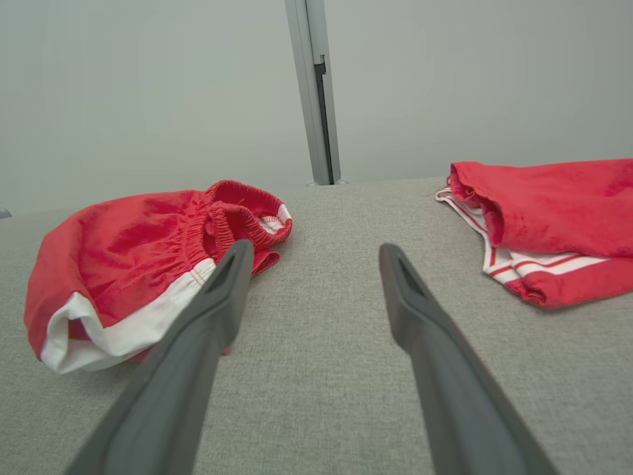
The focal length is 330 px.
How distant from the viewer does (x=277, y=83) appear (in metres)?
0.629

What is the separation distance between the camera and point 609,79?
539 millimetres

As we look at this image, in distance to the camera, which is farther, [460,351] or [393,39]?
[393,39]

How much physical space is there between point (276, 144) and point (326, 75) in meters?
0.176

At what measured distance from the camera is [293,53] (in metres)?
0.597

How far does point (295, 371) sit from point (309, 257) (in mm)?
111

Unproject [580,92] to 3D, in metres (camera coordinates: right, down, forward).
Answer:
(0.481, -0.265, 0.558)

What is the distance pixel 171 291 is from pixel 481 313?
0.203 metres

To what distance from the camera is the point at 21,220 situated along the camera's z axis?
0.508 meters

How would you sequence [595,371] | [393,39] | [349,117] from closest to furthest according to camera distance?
[595,371]
[393,39]
[349,117]

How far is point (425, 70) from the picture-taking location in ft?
1.907

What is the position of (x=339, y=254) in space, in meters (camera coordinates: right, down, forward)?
(0.021, 0.014, 0.285)

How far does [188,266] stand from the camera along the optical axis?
8.38 inches

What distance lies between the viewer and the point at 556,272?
0.223 m

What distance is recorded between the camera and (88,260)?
213mm

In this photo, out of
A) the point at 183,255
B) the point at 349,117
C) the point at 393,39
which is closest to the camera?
the point at 183,255

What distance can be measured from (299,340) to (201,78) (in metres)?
0.624

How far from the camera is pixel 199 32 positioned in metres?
0.598

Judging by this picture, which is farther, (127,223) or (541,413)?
(127,223)

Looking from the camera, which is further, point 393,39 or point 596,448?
point 393,39

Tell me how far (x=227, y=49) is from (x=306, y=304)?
1.893 feet

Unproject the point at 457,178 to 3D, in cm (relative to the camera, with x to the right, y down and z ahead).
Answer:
(15.7, -6.6, 35.4)

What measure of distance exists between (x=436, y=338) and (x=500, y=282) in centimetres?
19.4
